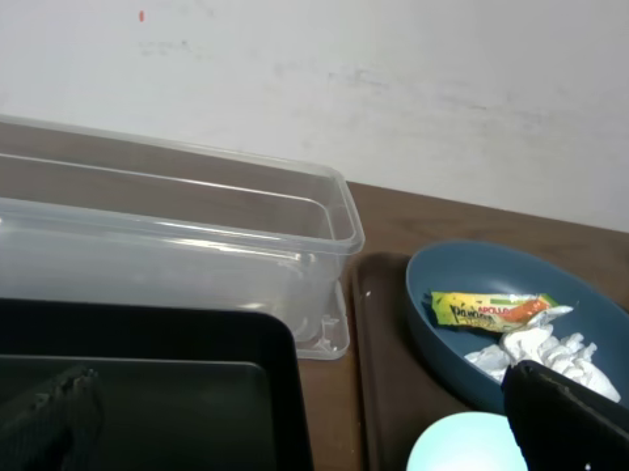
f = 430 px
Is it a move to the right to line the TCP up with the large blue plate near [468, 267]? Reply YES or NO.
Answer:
YES
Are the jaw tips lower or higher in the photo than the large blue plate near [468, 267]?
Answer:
lower
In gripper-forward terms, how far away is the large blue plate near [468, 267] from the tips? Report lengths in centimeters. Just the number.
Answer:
29.2
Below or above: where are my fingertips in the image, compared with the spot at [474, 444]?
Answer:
above
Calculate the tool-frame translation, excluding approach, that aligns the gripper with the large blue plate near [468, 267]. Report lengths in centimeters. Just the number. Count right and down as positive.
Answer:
[16.5, 14.1]
